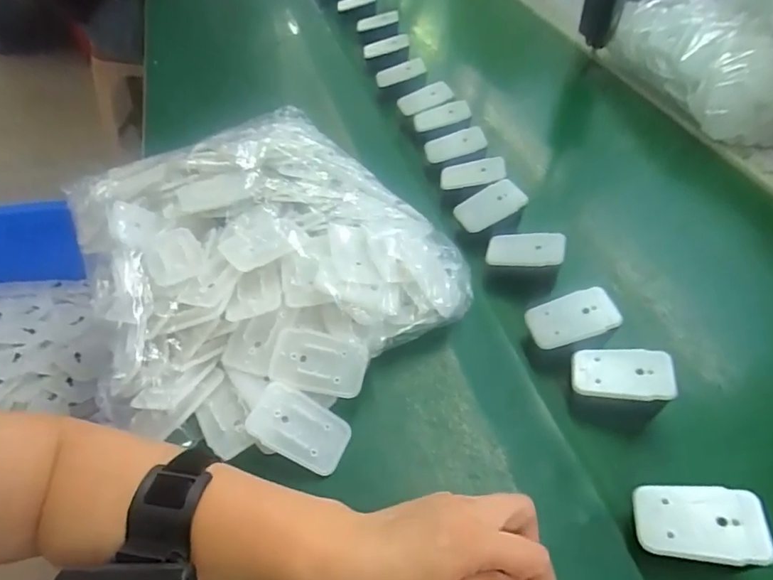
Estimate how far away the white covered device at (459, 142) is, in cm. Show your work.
Edge pixels: (425, 156), (484, 135)
Real span: about 7.3 cm
Apparent span = sqrt((484 - 425)^2 + (156 - 135)^2) = 63 px
Focal length: about 520 px
Distance from the camera = focal length * real span / apparent span = 520 * 7.3 / 63 = 60.3 cm
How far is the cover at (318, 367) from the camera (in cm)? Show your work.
Edge pixels: (273, 349), (364, 377)
Real span: about 7.0 cm
Apparent span = sqrt((364 - 273)^2 + (377 - 349)^2) = 95 px
Distance from the camera = focal length * real span / apparent span = 520 * 7.0 / 95 = 38.3 cm
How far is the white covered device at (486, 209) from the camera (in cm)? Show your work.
Edge pixels: (461, 225), (520, 189)
Real span: about 7.2 cm
Apparent span = sqrt((520 - 461)^2 + (225 - 189)^2) = 69 px
Distance from the camera = focal length * real span / apparent span = 520 * 7.2 / 69 = 54.3 cm
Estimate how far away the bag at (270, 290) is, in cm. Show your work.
Edge pixels: (93, 290), (472, 290)
Real span: about 33.7 cm
Apparent span = 472 - 93 = 379 px
Distance from the camera = focal length * real span / apparent span = 520 * 33.7 / 379 = 46.2 cm
